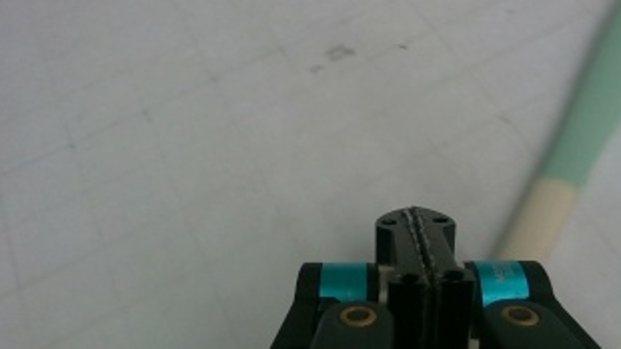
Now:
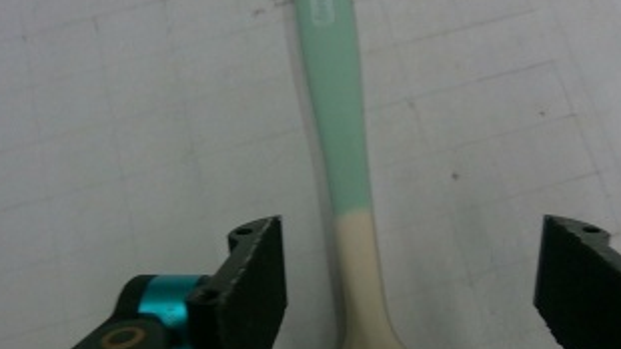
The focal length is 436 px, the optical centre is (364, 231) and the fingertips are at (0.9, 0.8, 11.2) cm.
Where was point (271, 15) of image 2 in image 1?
[331, 69]
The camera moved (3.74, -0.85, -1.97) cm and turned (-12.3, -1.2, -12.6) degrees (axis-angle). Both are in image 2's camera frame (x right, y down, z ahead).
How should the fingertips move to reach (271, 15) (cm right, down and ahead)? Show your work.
Match in image 1: (331, 69)
Lens distortion: small
Corrected for the turn = (331, 69) rotated by (12.3, 1.2, 12.6) degrees = (388, -51)
Disparity in x = 388 - 271 = 117 px
Pixels from centre = 388 - 364 = 24 px
Depth = (focal length · move right - pixels from centre · move ahead) / disparity = (436 · 3.74 - 24 · (-1.97)) / 117 = (1630.64 - (-47.28)) / 117 = 1677.92 / 117 = 14.3 cm
Right of the camera = (x - centre x) · depth / focal length = (271 - 364) · 14.3 / 436 = -3.1 cm
Down from the camera = (y - centre y) · depth / focal length = (15 - 231) · 14.3 / 436 = -7.1 cm
From the fingertips = (right, down, depth) - fingertips = (-3.1, -7.1, 14.3) - (0.9, 0.8, 11.2) = (-4.0, -7.9, 3.1) cm
If I closed now, would that point be between the fingertips? no
